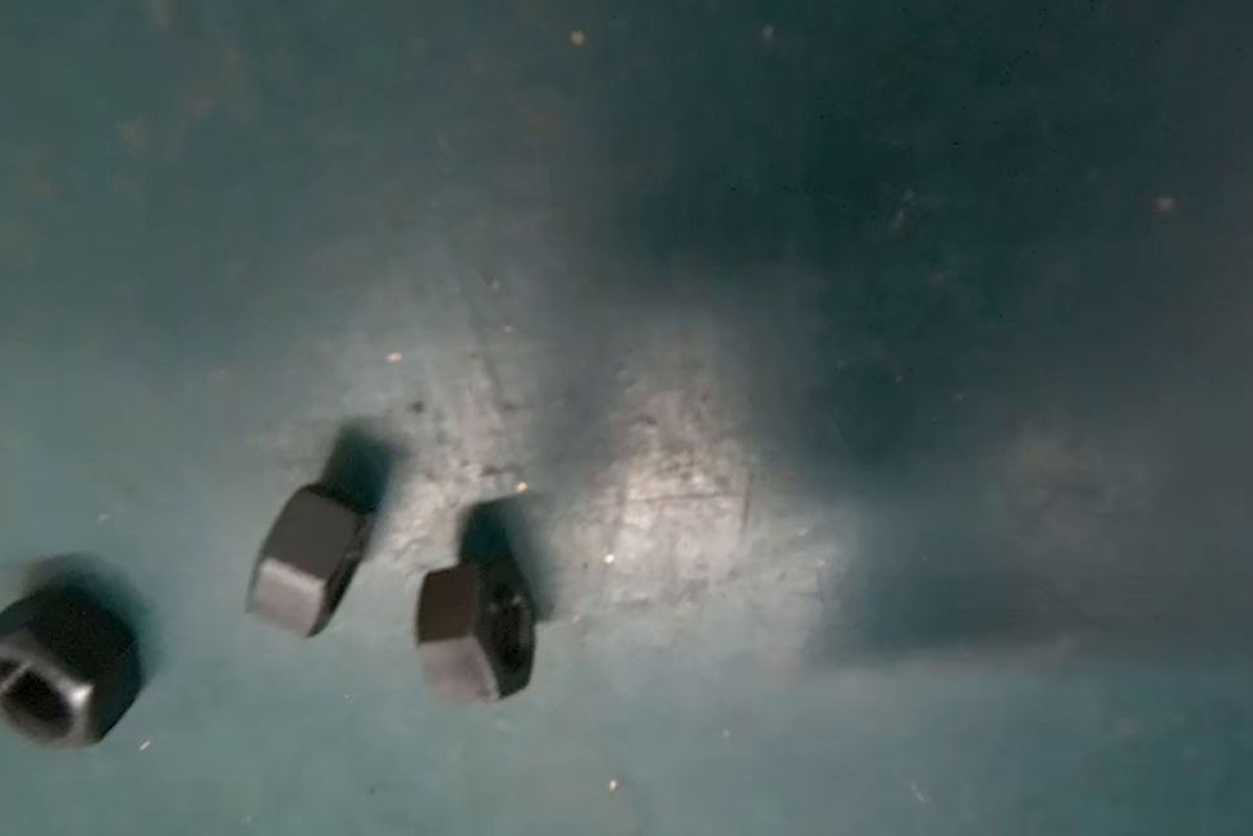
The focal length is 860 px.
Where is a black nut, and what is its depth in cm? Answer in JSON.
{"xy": [50, 653], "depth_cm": 14.0}
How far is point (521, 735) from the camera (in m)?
0.139
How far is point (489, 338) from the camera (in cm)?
10.7
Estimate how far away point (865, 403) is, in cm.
10.0
